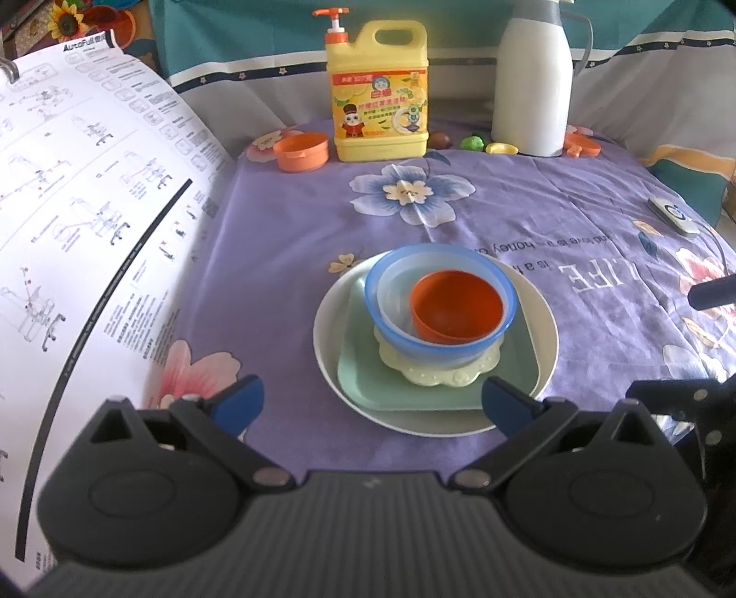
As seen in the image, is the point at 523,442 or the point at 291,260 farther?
the point at 291,260

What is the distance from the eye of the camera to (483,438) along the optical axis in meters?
0.20

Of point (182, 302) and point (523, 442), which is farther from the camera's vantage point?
point (182, 302)

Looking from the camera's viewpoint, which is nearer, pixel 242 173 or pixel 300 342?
pixel 300 342

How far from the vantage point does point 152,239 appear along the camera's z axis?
35.9cm

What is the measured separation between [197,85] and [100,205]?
1.348 feet

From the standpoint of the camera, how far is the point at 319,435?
0.724 feet

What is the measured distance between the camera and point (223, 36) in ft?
1.62

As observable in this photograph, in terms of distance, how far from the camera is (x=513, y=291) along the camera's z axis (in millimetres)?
231

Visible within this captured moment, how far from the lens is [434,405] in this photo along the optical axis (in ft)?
0.70

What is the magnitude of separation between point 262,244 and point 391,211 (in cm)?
16.1

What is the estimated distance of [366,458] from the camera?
0.20 meters

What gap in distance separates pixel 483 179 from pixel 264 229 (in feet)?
1.03

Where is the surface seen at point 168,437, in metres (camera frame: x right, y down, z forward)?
(-0.057, 0.040, 0.078)

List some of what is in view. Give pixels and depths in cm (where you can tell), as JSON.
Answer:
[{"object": "green square plate", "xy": [368, 386], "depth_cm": 23.4}, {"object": "orange bowl", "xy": [455, 308], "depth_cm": 24.0}, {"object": "blue bowl", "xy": [391, 322], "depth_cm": 21.8}, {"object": "small orange dish", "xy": [301, 151]}, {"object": "white round plate", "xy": [538, 317], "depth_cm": 25.1}, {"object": "white thermos", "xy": [531, 77], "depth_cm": 44.4}]

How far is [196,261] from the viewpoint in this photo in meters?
0.41

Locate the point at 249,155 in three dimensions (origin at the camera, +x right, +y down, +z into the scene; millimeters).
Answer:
(-224, -257, 562)

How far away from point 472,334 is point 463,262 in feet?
0.21
